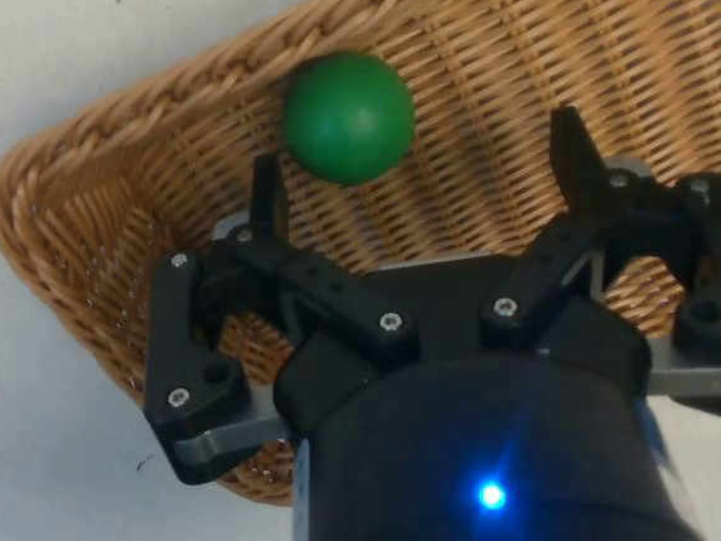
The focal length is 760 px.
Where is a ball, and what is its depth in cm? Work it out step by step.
Location: (347, 117)
Opposite edges: (348, 51), (348, 184)
Size in the image = 184 − 51 = 133 px
True size ≈ 4.3 cm
Distance = focal length × true size ÷ size in the image = 760 × 4.3 ÷ 133 = 24.6 cm
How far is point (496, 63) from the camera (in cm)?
26.9
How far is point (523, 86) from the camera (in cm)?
27.4
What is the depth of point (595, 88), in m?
0.28
